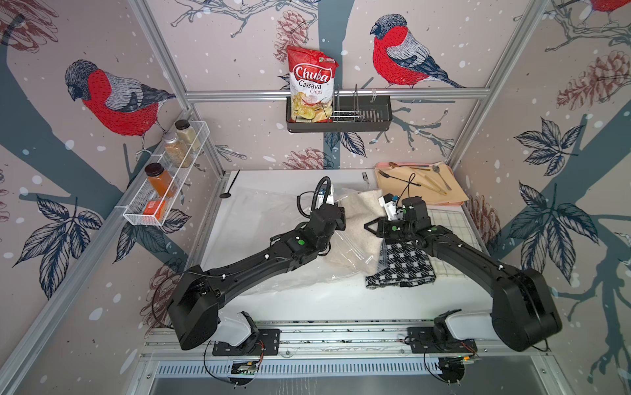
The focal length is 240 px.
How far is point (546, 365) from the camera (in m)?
0.707
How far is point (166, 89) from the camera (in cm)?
88.0
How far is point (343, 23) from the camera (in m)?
0.810
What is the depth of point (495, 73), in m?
0.899
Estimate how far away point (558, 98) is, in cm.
68.9
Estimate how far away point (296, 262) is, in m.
0.547
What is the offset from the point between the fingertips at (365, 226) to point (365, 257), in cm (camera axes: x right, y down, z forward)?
-1.5, 8.4, -9.7
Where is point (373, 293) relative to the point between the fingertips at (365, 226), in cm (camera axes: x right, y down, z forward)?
2.7, 23.9, -0.3
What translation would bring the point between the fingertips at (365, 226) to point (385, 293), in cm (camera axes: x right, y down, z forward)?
7.0, 23.7, -0.7
